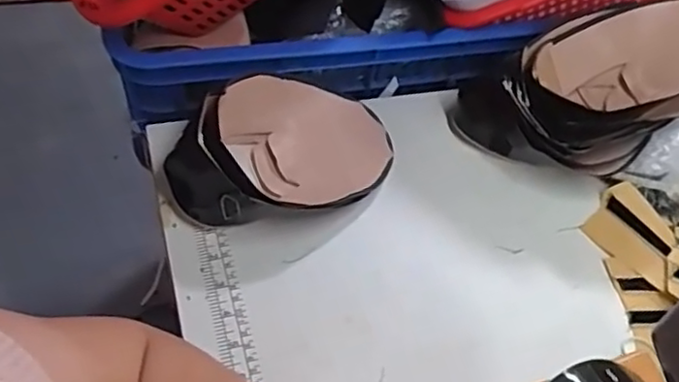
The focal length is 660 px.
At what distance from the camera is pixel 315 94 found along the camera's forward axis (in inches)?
23.69

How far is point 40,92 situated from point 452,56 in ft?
3.685

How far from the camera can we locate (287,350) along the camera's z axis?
0.492 m

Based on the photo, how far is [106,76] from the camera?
1438 mm

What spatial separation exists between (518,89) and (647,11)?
5.60 inches

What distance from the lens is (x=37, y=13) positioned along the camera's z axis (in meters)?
1.606

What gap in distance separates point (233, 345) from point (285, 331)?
0.134 feet

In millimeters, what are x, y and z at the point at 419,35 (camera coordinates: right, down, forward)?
(77, -150, 633)

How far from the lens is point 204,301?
502mm

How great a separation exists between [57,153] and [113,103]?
0.161 metres

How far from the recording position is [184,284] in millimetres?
507

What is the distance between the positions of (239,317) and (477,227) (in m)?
0.226

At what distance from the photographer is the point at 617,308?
0.550m

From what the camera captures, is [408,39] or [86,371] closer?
[86,371]

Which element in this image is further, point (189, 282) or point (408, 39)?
point (408, 39)

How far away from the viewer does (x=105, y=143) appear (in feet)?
4.551

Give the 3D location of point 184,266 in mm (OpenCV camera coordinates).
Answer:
(-122, 59, 517)

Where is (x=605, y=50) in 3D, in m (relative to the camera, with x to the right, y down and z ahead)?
(0.257, -0.135, 0.632)

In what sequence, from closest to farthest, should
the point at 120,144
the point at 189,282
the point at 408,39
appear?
the point at 189,282 < the point at 408,39 < the point at 120,144

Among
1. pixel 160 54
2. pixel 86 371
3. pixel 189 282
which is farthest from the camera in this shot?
pixel 160 54

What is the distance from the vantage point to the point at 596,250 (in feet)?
1.906

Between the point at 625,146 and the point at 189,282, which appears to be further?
the point at 625,146

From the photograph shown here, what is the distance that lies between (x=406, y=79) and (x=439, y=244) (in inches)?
8.13
